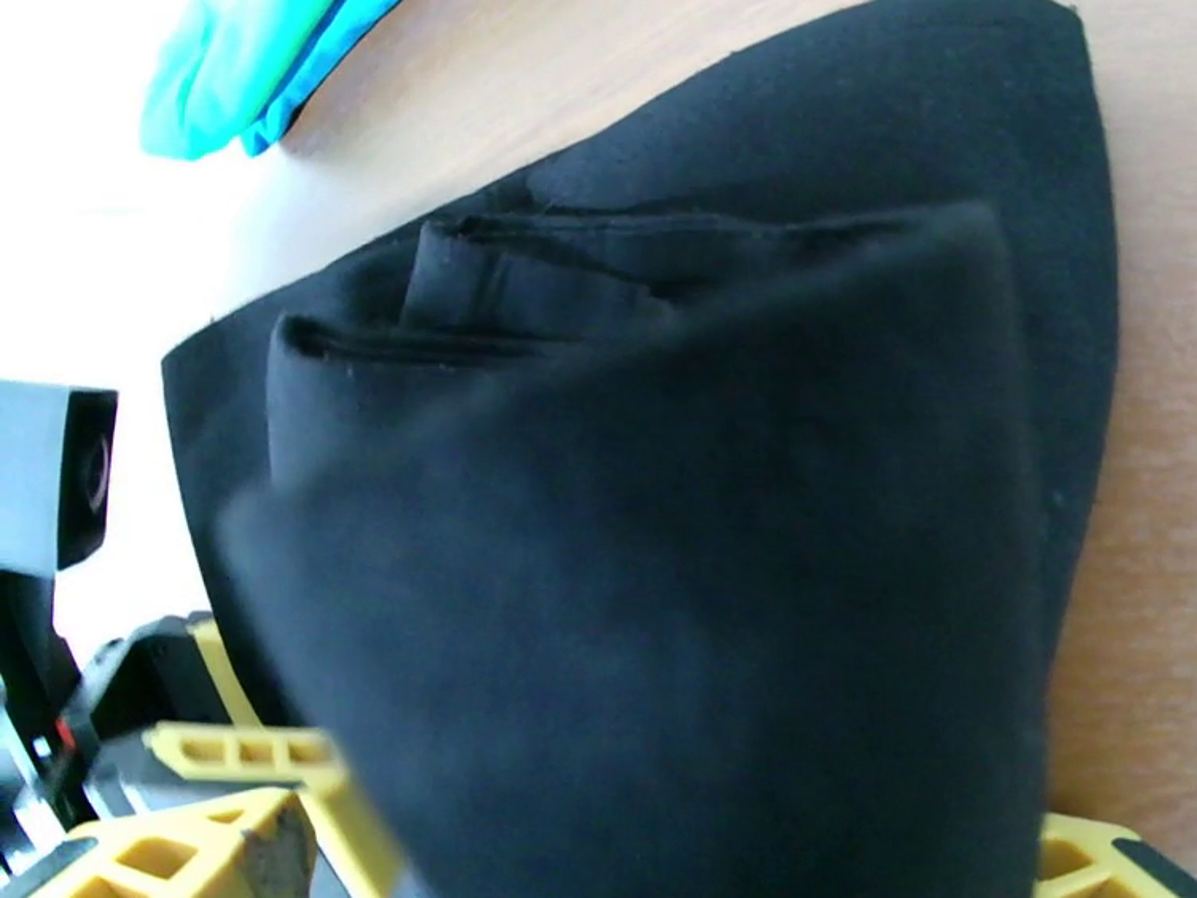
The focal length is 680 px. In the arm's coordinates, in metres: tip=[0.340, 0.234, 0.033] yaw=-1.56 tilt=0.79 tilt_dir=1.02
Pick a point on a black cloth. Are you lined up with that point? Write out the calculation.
Black cloth: at (726, 225)
Where the gripper would land if lowered straight down: (720, 766)
Error right in the image ~ 0.006 m
Error up in the image ~ 0.086 m
Image right, in the arm's axes = (cos(yaw), sin(yaw)) = (cos(-1.56), sin(-1.56)) = (0.011, -1.000)
Image up, in the arm's axes = (-sin(yaw), cos(yaw)) = (1.000, 0.011)
Move = error right * image right + error up * image up = 0.006 * (0.011, -1.000) + 0.086 * (1.000, 0.011) = (0.086, -0.005) m
Goal = tip + move = (0.340, 0.234) + (0.086, -0.005) = (0.426, 0.229) m
Distance to move = sqrt(0.086**2 + (-0.005)**2) = 0.086 m
Lined up (within 0.02 m)? 0.086 >= 0.02, so no
